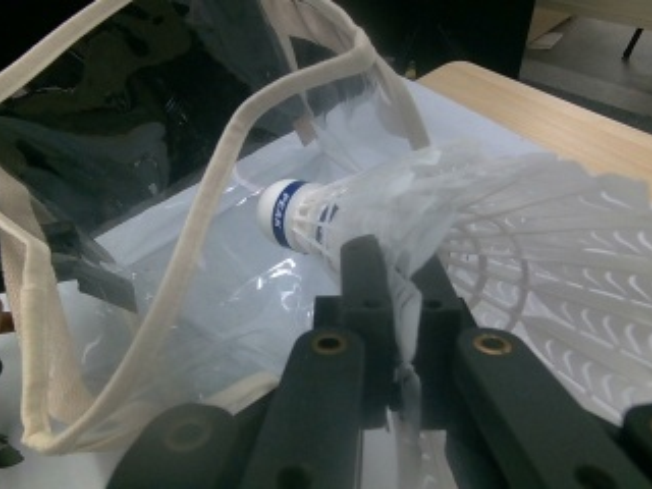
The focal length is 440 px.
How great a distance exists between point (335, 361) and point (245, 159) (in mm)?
446

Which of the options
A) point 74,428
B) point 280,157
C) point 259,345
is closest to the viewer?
point 74,428

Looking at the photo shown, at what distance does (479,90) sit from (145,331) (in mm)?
483

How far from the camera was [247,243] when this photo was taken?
1.312 ft

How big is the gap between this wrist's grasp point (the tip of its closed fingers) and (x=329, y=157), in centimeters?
36.1

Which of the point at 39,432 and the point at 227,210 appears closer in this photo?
the point at 39,432

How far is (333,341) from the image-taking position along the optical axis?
0.236 ft

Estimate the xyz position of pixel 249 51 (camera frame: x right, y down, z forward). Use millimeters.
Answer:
(-63, -161, 371)

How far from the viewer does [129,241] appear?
1.441 ft

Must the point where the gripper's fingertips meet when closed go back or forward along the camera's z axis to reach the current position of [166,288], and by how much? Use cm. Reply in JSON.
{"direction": "forward", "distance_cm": 5.9}

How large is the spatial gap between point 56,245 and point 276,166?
24.3 cm

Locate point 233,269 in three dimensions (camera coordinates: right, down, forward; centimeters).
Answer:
(-7.9, 2.2, 38.3)

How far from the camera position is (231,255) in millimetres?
395

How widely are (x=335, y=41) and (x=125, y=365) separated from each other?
22.7 cm

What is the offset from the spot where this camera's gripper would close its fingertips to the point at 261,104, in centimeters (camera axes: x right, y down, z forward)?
(-4.2, -6.8, 8.6)

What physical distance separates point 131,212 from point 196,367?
0.642ft

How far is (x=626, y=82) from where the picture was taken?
1.508 m

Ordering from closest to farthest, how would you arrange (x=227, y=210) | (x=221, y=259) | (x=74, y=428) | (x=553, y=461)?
(x=553, y=461), (x=74, y=428), (x=221, y=259), (x=227, y=210)

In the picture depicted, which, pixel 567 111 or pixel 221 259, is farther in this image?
pixel 567 111

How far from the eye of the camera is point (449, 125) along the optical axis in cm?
45.3

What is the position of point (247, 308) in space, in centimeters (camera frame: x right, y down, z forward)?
(-6.1, 5.1, 35.2)

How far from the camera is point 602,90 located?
4.945 feet

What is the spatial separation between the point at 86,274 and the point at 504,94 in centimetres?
46.3

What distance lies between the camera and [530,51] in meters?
1.763

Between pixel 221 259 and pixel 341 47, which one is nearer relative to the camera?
pixel 341 47

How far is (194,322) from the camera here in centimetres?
35.1

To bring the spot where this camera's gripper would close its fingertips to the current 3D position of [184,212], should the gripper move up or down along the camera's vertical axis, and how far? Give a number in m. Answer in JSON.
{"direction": "up", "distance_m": 0.038}
